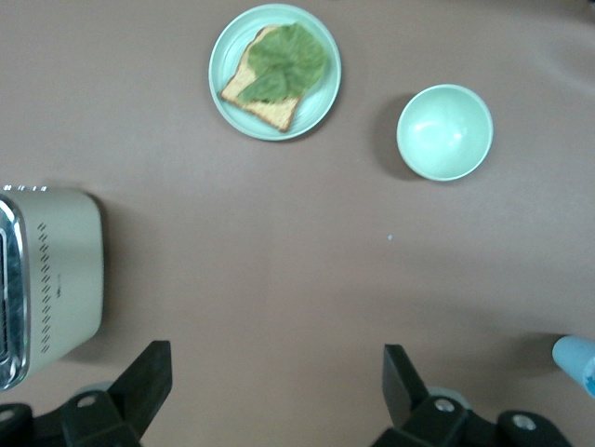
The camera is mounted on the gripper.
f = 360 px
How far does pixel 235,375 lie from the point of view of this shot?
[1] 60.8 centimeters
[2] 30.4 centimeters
1
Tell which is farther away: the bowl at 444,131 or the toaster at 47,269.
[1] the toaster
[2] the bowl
2
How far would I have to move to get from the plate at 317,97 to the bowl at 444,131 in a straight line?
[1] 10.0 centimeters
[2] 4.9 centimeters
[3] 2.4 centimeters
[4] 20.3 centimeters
4
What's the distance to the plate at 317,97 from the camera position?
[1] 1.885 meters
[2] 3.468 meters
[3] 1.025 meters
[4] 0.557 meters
4
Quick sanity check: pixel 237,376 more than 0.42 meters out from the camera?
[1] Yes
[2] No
1
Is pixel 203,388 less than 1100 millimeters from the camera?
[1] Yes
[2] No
1
